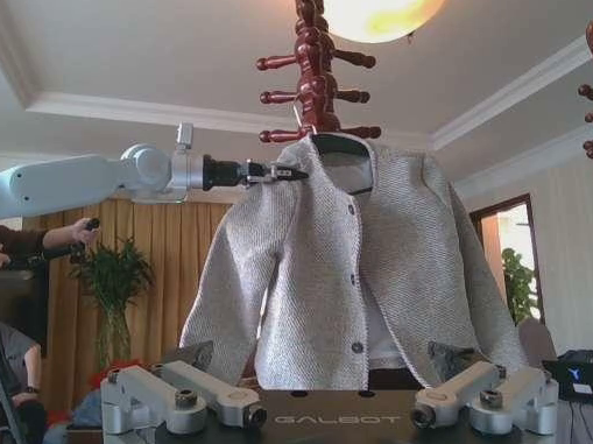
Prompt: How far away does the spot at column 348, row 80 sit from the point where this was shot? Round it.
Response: Roughly 3.3 meters

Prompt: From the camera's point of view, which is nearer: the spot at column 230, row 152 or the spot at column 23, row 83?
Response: The spot at column 23, row 83

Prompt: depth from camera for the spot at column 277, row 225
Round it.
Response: Roughly 0.8 meters

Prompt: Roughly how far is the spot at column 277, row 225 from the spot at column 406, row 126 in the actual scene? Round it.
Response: Roughly 3.6 meters

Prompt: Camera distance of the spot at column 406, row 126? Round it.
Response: Roughly 4.2 meters

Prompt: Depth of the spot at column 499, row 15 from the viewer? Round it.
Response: Roughly 2.6 meters

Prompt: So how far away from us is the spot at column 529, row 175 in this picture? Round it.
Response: Roughly 4.6 meters

